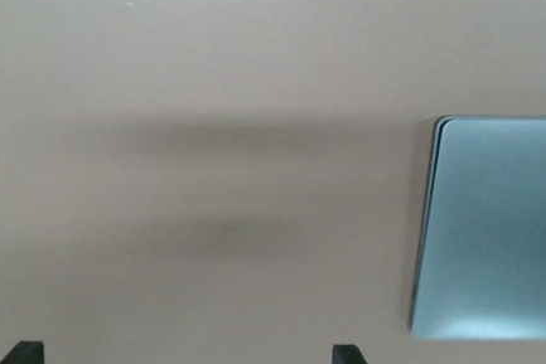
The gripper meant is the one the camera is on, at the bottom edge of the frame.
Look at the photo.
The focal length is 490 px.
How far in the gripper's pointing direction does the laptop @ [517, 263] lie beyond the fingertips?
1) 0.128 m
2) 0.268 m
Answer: 2
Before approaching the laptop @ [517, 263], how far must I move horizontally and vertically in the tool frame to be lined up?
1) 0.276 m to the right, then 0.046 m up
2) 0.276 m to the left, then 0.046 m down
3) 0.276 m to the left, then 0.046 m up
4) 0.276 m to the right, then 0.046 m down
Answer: 4
